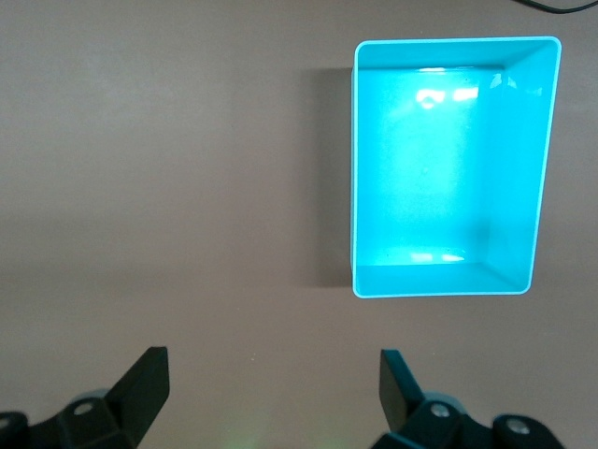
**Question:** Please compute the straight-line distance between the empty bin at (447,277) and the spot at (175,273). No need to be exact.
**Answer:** roughly 42 centimeters

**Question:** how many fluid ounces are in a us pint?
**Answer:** 16 fluid ounces

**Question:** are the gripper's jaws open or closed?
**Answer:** they're open, with a wide gap between them.

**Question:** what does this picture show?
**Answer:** it shows a shiny blue rectangular container on a grey-brown surface, with two black gripper fingers at the bottom and a bit of dark cable in the top right corner.

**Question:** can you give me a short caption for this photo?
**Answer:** a bright blue container sits on a plain surface in front of a black gripper.

